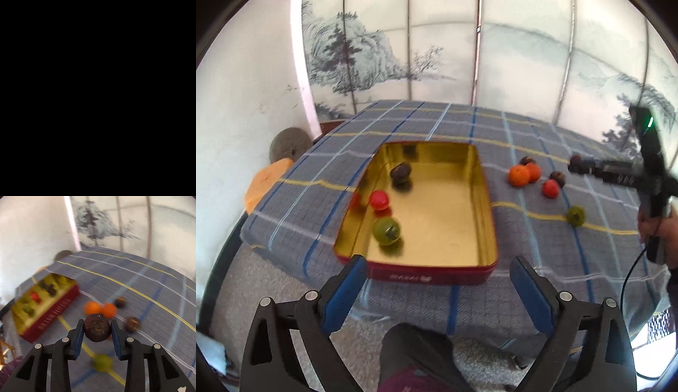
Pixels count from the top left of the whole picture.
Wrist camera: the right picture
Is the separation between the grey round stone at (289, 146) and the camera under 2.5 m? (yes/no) yes
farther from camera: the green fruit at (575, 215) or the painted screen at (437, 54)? the painted screen
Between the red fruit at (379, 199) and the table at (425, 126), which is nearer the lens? the red fruit
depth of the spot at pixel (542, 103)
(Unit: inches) about 31.3 in
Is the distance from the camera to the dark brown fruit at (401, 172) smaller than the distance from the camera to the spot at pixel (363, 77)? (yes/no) yes
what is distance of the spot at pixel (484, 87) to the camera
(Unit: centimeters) about 83.2 cm
